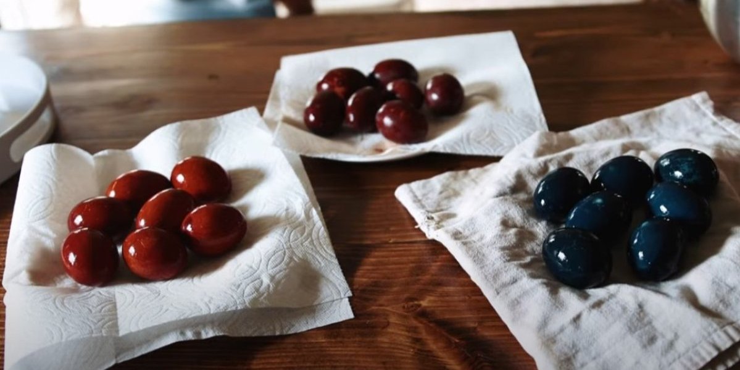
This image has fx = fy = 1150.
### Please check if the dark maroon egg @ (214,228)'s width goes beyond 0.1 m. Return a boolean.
False

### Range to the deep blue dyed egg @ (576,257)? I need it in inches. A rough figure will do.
Depth: 36 in.

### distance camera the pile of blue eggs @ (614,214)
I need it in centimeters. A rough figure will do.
Approximately 94 cm.

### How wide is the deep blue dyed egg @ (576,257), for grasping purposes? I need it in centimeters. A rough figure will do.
4 cm, roughly.

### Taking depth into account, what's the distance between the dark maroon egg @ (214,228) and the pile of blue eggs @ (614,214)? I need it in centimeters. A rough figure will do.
I'd say 33 cm.

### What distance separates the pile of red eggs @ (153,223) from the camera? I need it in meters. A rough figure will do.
Depth: 0.99 m.

